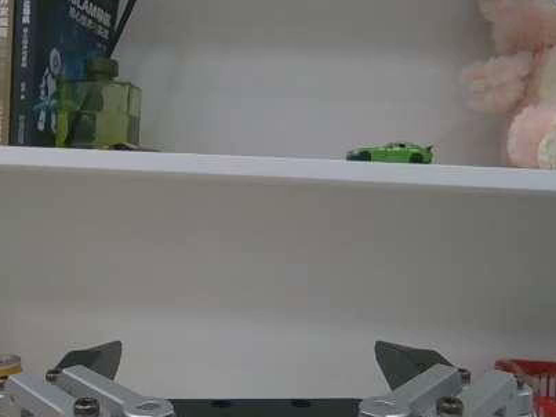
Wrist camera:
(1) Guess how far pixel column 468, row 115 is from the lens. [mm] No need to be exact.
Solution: 738
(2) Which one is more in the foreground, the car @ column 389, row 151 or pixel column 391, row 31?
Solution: car @ column 389, row 151
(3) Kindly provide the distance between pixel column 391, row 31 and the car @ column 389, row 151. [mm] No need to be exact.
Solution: 266
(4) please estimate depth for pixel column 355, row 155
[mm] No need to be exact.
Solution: 548
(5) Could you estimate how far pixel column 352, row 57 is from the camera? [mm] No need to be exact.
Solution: 739
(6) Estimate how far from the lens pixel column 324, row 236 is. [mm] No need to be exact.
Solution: 741
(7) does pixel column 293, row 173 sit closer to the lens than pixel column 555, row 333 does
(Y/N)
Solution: Y.
